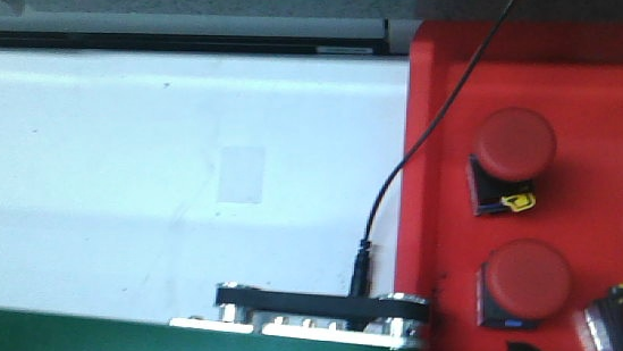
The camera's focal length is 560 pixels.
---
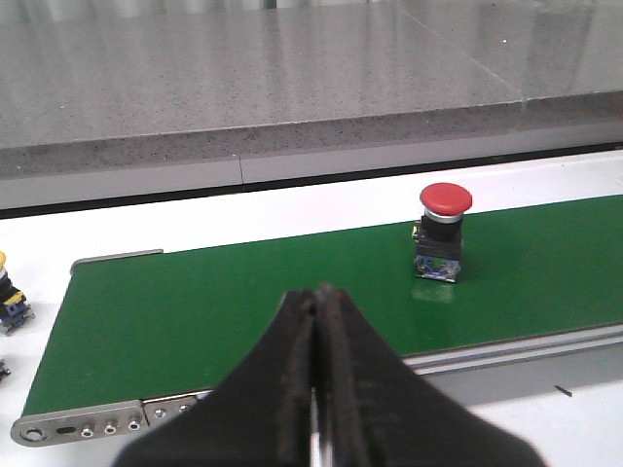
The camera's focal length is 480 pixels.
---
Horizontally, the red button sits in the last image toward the right.
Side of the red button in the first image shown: right.
